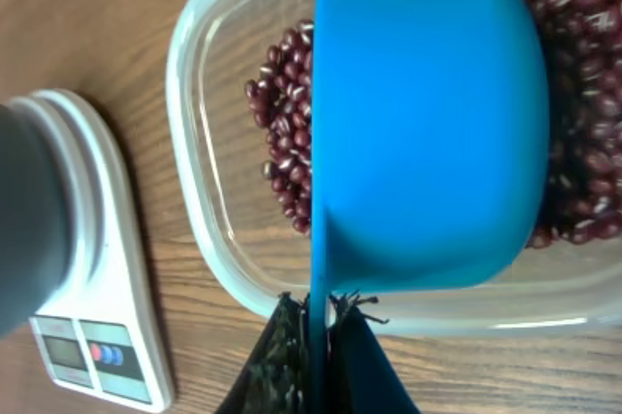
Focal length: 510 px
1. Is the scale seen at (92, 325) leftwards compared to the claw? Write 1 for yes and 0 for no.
1
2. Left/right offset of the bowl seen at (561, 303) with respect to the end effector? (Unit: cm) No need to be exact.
right: 8
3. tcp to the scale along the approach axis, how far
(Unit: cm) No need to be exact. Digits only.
19
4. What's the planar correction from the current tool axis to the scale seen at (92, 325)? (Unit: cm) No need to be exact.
left: 16, then down: 18
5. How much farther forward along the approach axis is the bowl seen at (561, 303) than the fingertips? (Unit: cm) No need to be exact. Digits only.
7
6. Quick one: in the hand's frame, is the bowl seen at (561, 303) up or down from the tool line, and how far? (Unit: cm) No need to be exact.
down: 5
